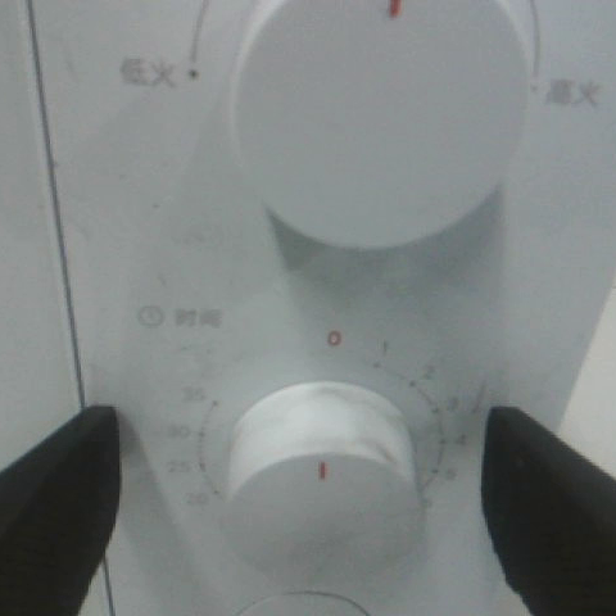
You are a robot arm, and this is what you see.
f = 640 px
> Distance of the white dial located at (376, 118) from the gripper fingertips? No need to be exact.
I'd put it at 0.07 m.
